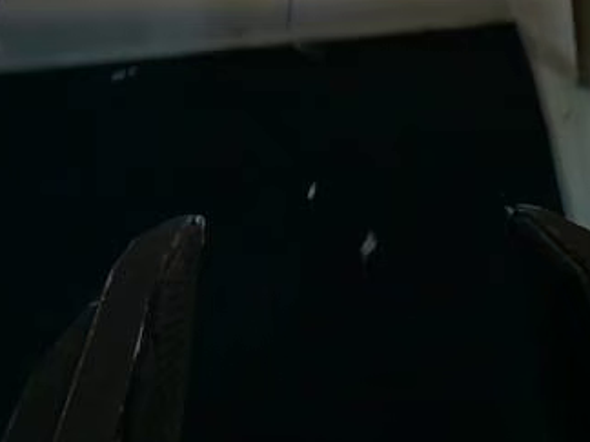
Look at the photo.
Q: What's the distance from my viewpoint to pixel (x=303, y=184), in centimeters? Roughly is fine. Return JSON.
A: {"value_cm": 98}
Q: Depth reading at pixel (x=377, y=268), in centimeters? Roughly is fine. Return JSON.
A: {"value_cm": 90}
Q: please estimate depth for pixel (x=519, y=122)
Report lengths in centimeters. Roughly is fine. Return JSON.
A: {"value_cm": 98}
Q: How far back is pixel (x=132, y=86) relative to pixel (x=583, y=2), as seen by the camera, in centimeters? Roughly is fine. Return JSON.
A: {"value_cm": 25}
